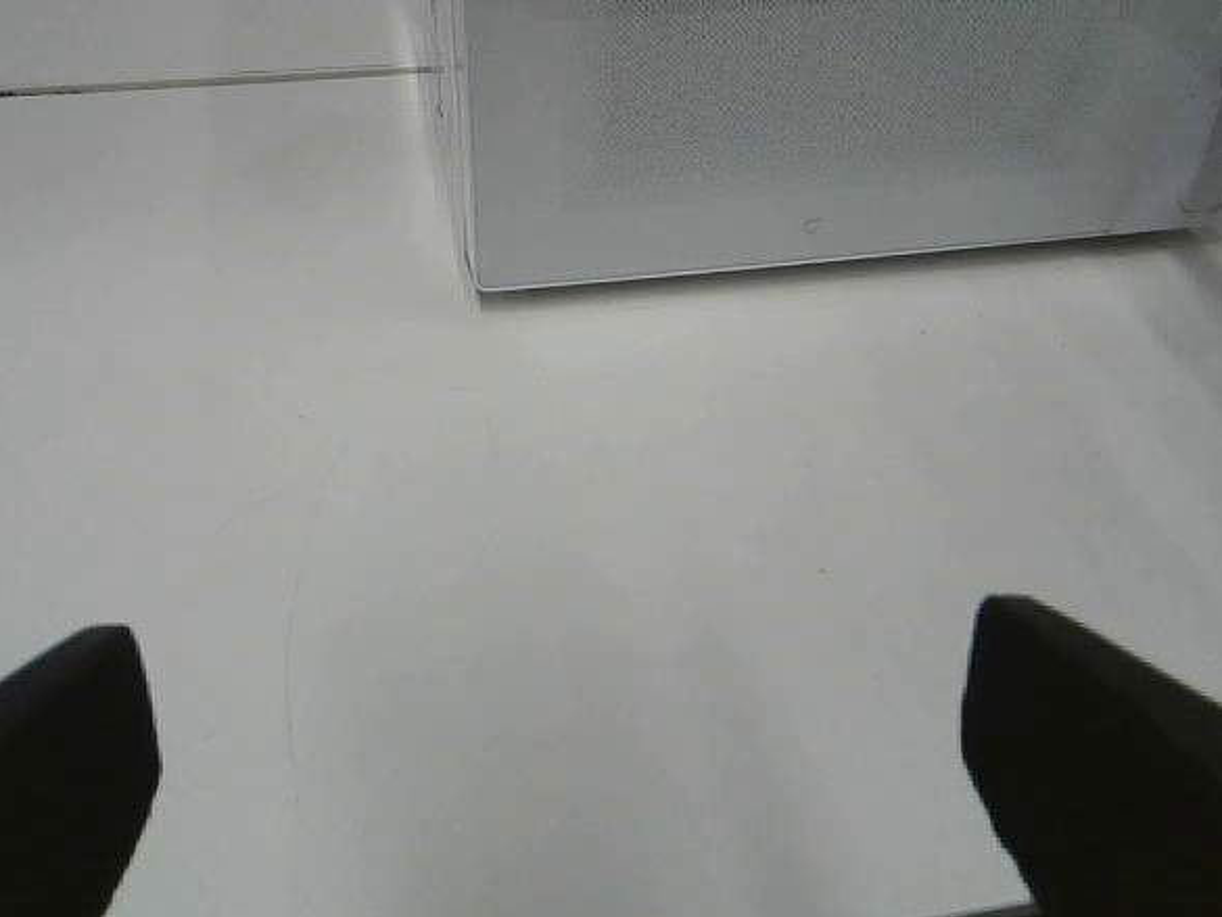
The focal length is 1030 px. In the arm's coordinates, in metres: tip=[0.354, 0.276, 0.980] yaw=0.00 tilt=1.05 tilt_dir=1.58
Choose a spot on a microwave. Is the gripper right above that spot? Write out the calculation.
Microwave: at (817, 126)
Going straight down, the gripper lands: below the image
Error right in the image ≈ 0.122 m
Error up in the image ≈ 0.372 m
Image right, in the arm's axes = (cos(yaw), sin(yaw)) = (cos(0.00), sin(0.00)) = (1.000, 0.000)
Image up, in the arm's axes = (-sin(yaw), cos(yaw)) = (0.000, 1.000)
Move = error right * image right + error up * image up = 0.122 * (1.000, 0.000) + 0.372 * (0.000, 1.000) = (0.122, 0.372) m
New position = tip + move = (0.354, 0.276) + (0.122, 0.372) = (0.476, 0.648) m
Distance to move = sqrt(0.122^2 + 0.372^2) = 0.391 m
Lined up (within 0.02 m)? 0.391 >= 0.02, so no
